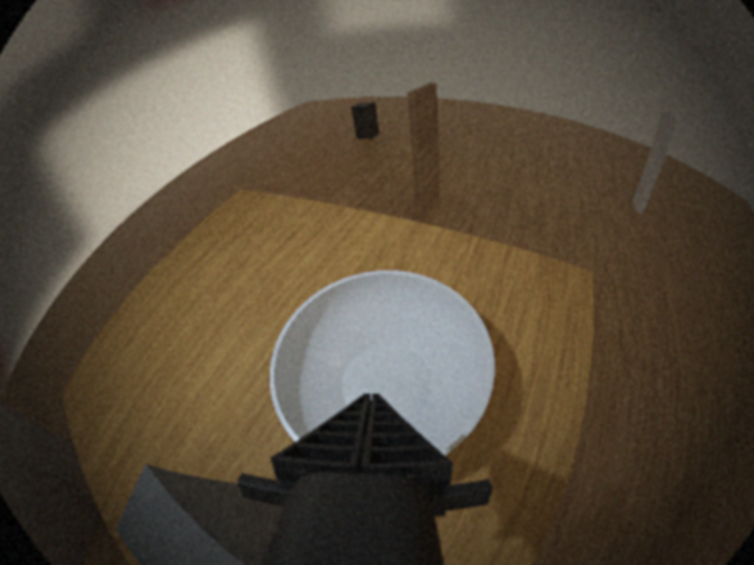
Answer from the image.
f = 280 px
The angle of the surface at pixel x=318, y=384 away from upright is 52 deg.
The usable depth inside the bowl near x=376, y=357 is 8.1 cm.
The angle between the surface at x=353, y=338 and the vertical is 56 deg.
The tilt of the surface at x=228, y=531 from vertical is 0 deg.
